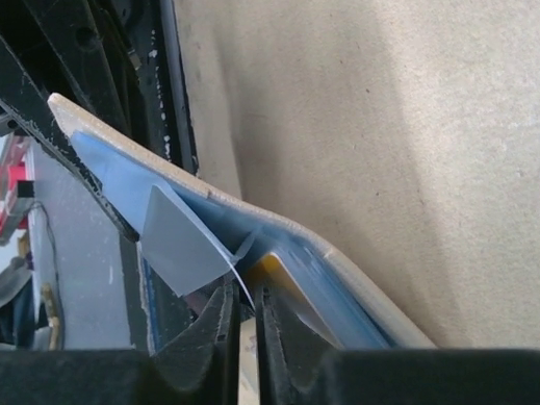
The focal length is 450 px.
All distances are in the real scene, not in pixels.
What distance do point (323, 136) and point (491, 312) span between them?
0.10 metres

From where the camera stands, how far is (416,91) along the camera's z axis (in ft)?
0.52

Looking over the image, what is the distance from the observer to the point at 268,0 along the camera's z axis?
0.739 feet

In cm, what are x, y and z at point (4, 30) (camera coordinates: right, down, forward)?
(-9.7, -6.2, 15.9)

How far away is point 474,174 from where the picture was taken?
0.14m

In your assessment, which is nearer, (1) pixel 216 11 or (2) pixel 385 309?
(2) pixel 385 309

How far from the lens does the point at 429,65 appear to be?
0.505ft

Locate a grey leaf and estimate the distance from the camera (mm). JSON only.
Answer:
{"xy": [184, 242], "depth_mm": 155}

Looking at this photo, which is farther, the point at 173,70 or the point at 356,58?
the point at 173,70

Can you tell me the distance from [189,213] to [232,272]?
0.02 metres

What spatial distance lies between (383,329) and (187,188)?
0.08 m

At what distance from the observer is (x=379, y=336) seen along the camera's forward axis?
0.14 m

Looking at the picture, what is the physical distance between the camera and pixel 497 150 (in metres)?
0.14

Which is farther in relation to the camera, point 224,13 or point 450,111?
point 224,13

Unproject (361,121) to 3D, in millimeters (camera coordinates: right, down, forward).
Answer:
(36, -32, 179)

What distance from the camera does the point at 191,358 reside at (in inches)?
3.12

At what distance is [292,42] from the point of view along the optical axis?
0.693ft

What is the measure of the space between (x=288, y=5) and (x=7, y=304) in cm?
109.0
